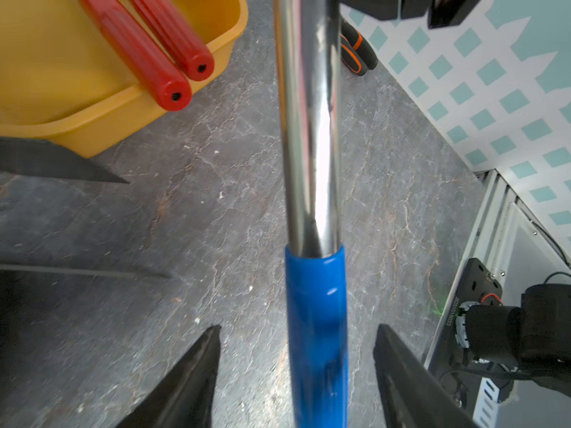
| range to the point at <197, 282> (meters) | 0.23 |
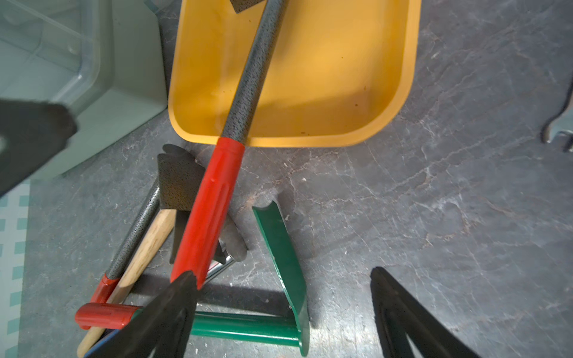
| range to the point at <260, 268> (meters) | 0.25 |
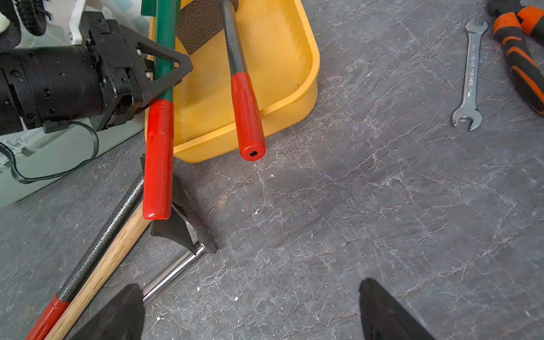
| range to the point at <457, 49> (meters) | 0.31 |
